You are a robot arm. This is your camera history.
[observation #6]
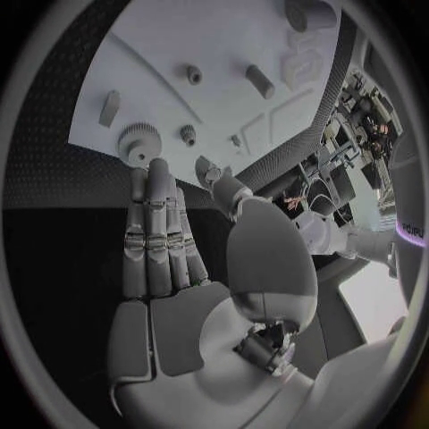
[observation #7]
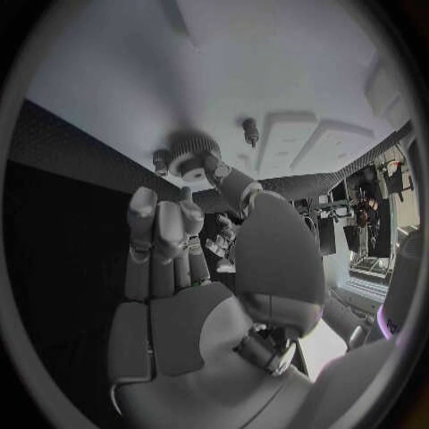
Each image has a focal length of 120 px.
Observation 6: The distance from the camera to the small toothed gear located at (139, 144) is 5.0 inches.
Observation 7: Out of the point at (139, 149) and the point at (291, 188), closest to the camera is the point at (139, 149).
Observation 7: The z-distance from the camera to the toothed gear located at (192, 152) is 4.4 inches.
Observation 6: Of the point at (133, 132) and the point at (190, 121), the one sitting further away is the point at (190, 121).
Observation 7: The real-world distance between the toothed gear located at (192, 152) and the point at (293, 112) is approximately 4.0 inches.
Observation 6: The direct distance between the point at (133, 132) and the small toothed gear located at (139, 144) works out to 0.6 inches.
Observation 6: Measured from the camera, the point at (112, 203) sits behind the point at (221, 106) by 3.1 inches.
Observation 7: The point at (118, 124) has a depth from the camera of 3.0 inches.
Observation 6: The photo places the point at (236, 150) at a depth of 10.2 inches.
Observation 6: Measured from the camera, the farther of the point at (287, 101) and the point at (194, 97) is the point at (287, 101).
